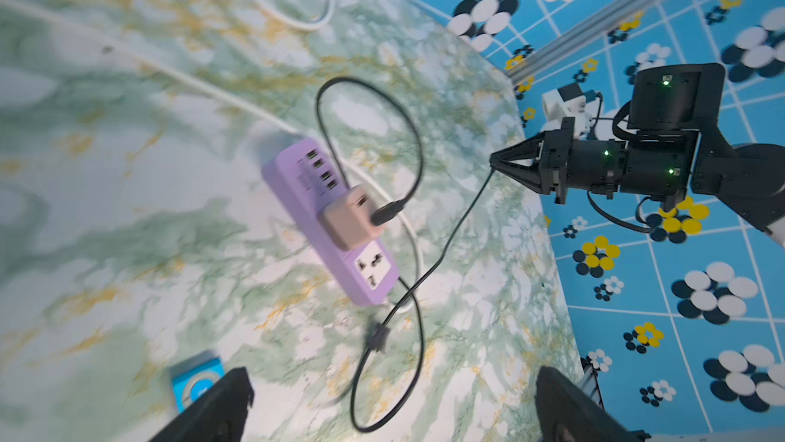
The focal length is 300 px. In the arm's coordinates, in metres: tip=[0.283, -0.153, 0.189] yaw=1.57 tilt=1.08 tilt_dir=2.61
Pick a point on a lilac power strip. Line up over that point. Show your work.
Lilac power strip: pixel (307, 194)
Going straight down, the gripper lands at: (218, 364)
Offset right in the picture ~ 0.040 m
Offset up in the picture ~ 0.130 m
Picture right, in the arm's axes = (cos(yaw), sin(yaw)) = (cos(1.57), sin(1.57)) = (0.001, 1.000)
Picture up, in the arm's axes = (-sin(yaw), cos(yaw)) = (-1.000, 0.001)
Move = offset right * picture right + offset up * picture up = 0.040 * (0.001, 1.000) + 0.130 * (-1.000, 0.001) = (-0.130, 0.040) m
Target = tip + move = (0.283, -0.153) + (-0.130, 0.040) = (0.153, -0.113) m
Length of the move = sqrt((-0.130)**2 + 0.040**2) = 0.136 m
Lined up before the move (within 0.02 m)? 0.136 >= 0.02, so no
